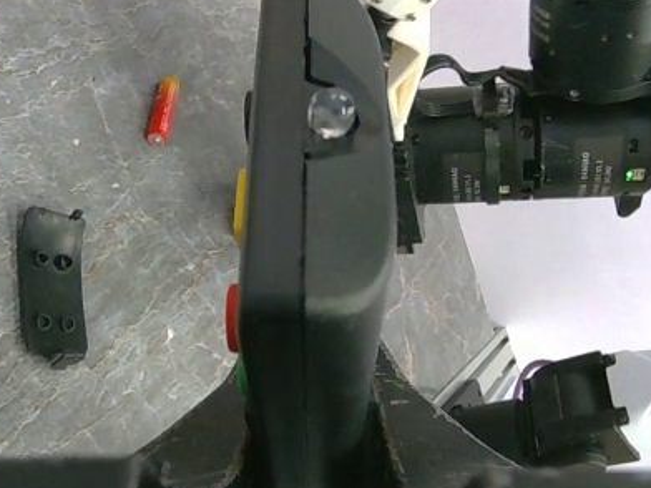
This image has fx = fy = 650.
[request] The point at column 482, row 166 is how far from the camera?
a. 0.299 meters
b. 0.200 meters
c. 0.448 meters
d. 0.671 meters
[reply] a.
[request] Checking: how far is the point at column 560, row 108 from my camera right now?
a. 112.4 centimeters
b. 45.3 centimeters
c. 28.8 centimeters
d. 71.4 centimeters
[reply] c.
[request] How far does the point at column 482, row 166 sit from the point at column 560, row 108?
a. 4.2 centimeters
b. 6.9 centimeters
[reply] a.
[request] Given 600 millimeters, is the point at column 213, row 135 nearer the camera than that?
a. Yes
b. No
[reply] a.
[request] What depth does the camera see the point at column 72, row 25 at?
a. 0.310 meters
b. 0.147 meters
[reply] a.
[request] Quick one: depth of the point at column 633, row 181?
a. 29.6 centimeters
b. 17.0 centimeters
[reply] a.
